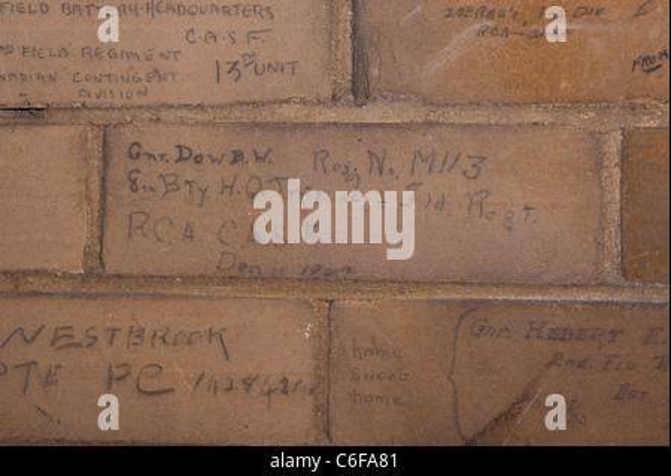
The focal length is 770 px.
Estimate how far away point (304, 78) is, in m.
0.342
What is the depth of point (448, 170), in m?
0.342
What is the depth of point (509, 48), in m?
0.339
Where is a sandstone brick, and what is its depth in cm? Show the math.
Pixel: (443, 164)
Endpoints: (108, 196), (595, 205)
Apparent size = sqrt((595 - 108)**2 + (205 - 196)**2) = 487 px
True size ~ 21.8 cm
Distance = focal length * true size / apparent size = 770 * 21.8 / 487 = 34.5 cm
